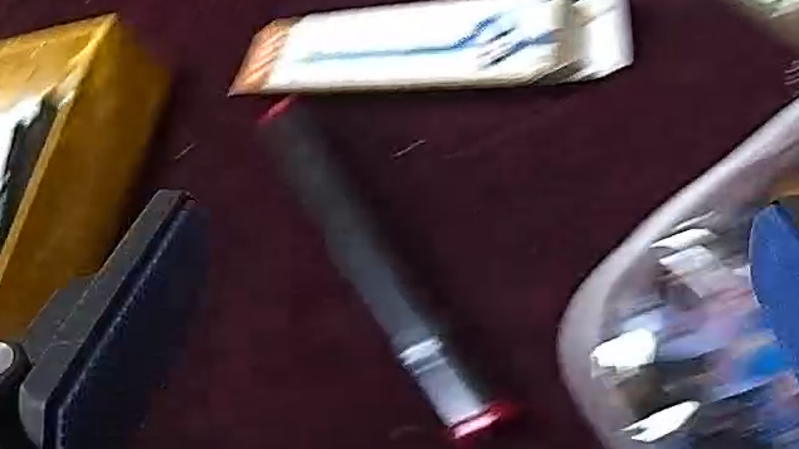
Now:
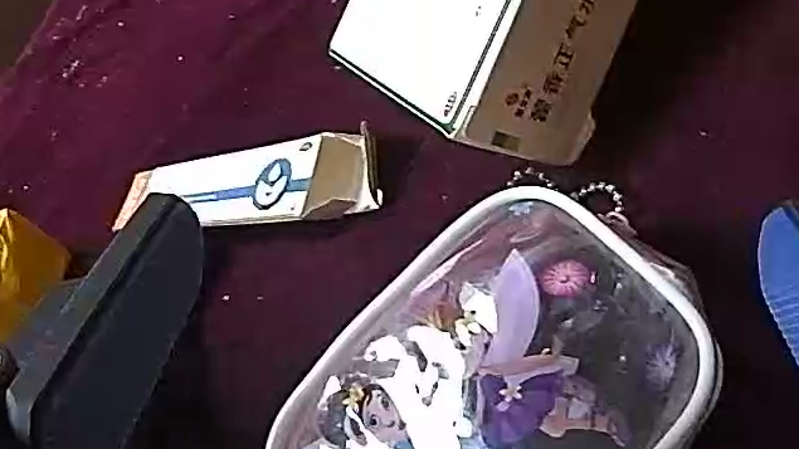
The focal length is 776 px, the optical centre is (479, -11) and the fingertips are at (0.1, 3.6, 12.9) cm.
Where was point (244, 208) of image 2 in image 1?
[453, 67]
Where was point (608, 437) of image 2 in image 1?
out of view
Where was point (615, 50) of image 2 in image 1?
out of view
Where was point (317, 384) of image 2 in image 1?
[642, 243]
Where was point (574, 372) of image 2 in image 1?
out of view
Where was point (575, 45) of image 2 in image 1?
out of view
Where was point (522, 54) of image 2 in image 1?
out of view
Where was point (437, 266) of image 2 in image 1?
[786, 137]
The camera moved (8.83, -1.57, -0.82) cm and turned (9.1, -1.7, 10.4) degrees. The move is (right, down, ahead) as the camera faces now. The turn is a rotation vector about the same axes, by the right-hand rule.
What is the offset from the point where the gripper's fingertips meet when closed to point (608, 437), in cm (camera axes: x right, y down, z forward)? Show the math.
Same point in image 1: out of view, so can't triangulate
Depth ≈ 12.0 cm
Right of the camera ≈ 2.3 cm
Down from the camera ≈ 7.9 cm
Offset = (right, down, depth) - fingertips = (2.3, 7.9, 12.0) - (0.1, 3.6, 12.9) = (2.2, 4.3, -0.9) cm
Would the fingertips close on that exact spot? no
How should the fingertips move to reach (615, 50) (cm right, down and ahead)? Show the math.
Same point in image 1: out of view, so can't triangulate
Depth ≈ 20.4 cm
Right of the camera = (x - centre x) * depth / focal length = (615 - 479) * 20.4 / 776 = 3.6 cm
Down from the camera = (y - centre y) * depth / focal length = (50 - (-11)) * 20.4 / 776 = 1.6 cm
Offset = (right, down, depth) - fingertips = (3.6, 1.6, 20.4) - (0.1, 3.6, 12.9) = (3.5, -2.0, 7.5) cm
Would the fingertips close on that exact spot? no
